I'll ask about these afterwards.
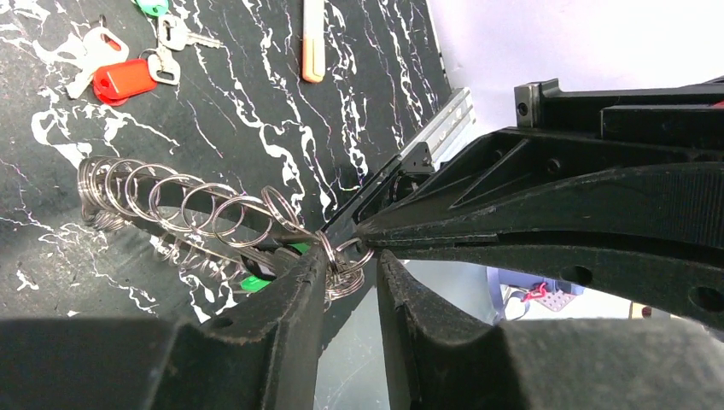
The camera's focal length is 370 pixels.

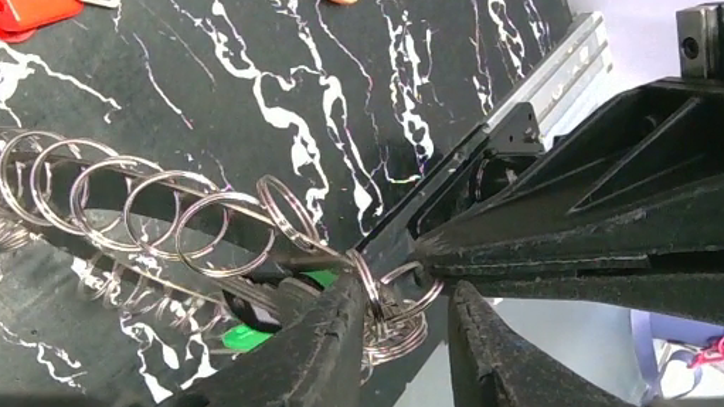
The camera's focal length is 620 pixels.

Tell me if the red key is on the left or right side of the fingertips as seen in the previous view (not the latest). left
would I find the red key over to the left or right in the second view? left
